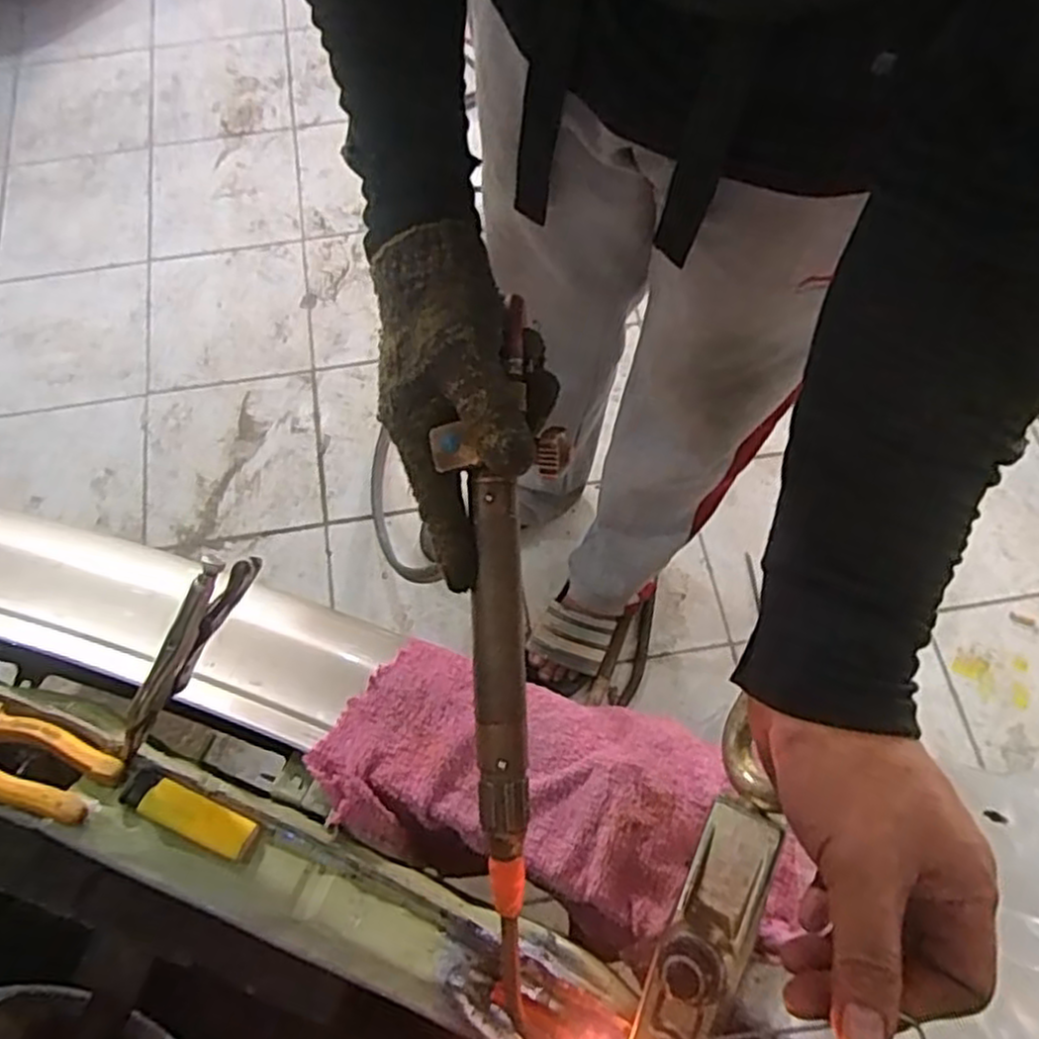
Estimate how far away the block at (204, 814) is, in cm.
44.1
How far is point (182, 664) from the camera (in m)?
0.423
